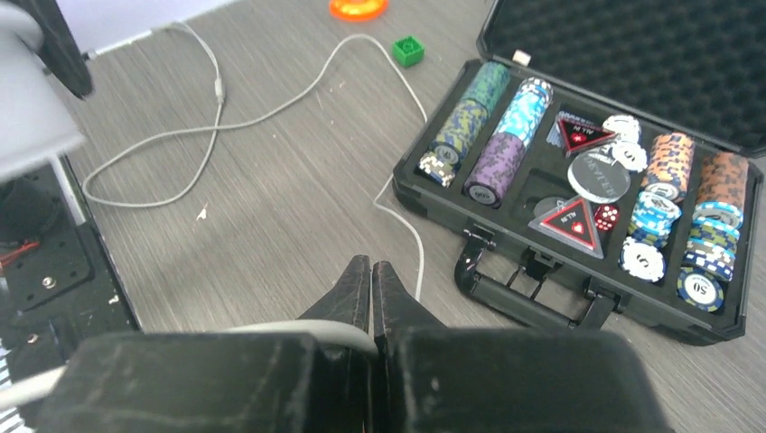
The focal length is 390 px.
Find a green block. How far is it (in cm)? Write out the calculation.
Location: (407, 50)
Edges: (395, 57), (421, 45)
Size in the image = √((421 - 395)² + (57 - 45)²) = 29 px
Actual size ≈ 4.0 cm
Distance from the camera = focal length × actual size / size in the image = 390 × 4.0 / 29 = 53.8 cm
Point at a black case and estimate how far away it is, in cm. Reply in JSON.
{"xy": [666, 60], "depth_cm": 42.8}
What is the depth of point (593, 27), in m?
0.45
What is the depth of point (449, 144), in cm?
39.4
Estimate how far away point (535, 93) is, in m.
0.42
